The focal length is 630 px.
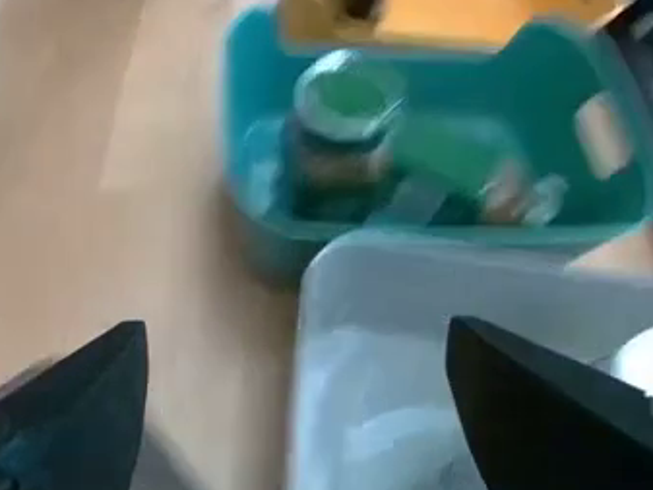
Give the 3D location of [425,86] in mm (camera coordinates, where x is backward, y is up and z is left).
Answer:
(-405, 100, -60)

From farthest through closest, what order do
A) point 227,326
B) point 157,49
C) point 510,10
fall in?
point 510,10, point 157,49, point 227,326

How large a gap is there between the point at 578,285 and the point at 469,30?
26.1 centimetres

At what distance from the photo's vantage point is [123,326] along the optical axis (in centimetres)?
9.9

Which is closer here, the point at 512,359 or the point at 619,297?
the point at 512,359

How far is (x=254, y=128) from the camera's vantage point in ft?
1.260

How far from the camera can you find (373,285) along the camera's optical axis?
11.68 inches

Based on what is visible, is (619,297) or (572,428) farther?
(619,297)

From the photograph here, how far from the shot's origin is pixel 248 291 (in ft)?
1.108

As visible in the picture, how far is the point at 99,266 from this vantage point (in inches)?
12.86

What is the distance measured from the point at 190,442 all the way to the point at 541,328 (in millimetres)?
179

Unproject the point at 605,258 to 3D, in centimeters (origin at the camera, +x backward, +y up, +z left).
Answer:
(-39.3, -0.8, -16.2)

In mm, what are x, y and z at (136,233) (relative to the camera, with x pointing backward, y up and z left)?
(-341, 7, 107)

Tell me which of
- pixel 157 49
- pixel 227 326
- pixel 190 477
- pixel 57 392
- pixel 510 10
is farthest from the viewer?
pixel 510 10

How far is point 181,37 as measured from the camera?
426 mm

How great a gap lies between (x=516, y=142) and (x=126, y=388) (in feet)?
1.215

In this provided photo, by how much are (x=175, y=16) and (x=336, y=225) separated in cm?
23.1

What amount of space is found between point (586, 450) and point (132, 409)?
61 millimetres

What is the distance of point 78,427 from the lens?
0.229ft

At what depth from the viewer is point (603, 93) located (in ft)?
1.182

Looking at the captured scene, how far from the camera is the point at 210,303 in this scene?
0.330m

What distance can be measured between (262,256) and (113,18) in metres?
0.234

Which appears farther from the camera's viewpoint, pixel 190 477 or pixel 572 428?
pixel 190 477
